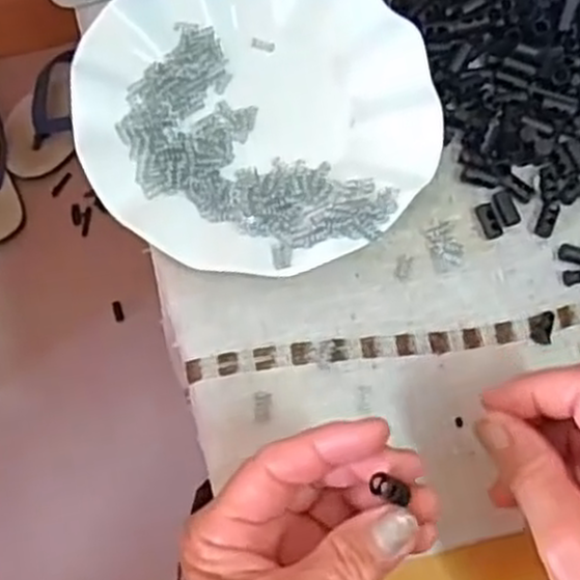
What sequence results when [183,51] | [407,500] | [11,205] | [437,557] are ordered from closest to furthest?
1. [407,500]
2. [437,557]
3. [183,51]
4. [11,205]

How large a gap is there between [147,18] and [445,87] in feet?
0.546

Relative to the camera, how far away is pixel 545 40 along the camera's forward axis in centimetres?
42.6

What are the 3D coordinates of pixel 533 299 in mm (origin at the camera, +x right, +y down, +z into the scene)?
(123, 4, 413)

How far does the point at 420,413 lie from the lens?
1.299ft

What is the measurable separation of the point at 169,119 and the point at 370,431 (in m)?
0.205

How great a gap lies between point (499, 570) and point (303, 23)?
0.295 metres

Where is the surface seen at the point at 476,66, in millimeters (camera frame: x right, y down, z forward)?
(104, -124, 446)

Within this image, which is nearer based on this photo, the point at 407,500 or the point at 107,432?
the point at 407,500

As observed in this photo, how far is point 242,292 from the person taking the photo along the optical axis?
40.6 cm

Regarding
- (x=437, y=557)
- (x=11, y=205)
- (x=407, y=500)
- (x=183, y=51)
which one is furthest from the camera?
(x=11, y=205)

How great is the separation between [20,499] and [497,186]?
665 mm

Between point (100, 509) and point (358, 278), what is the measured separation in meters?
0.612

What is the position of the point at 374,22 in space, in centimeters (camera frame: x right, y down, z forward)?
(4.6, -14.6, 43.2)

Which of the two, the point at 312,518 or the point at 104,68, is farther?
the point at 104,68

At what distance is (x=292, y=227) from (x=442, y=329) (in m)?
0.091

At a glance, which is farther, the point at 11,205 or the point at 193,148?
the point at 11,205

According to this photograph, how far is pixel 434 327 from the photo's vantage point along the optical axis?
405 millimetres

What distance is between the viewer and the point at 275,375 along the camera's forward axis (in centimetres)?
39.3

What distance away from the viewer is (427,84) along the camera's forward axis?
420 millimetres

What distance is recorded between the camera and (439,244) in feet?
1.366

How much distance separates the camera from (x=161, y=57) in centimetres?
42.7

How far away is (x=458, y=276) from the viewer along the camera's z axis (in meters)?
0.412
